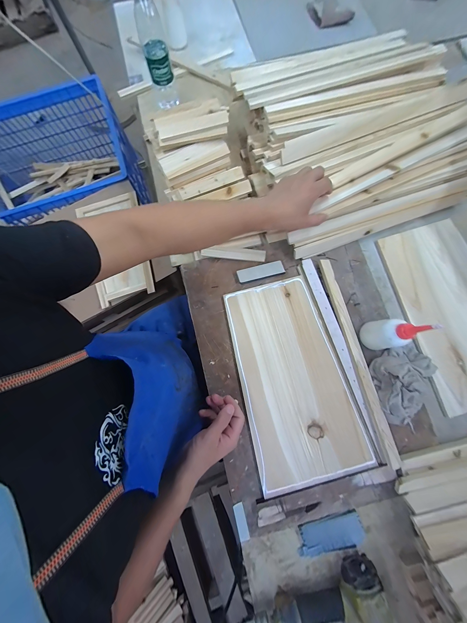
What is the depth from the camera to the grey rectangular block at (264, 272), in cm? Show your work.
Edges: (237, 278), (283, 266)
Actual span parallel to the image plane ≈ 11.5 cm
Span in the image = √((283 - 237)² + (278 - 266)²) = 48 px
Focal length ≈ 220 px
Distance from the camera = focal length × actual span / span in the image = 220 × 11.5 / 48 = 52.7 cm
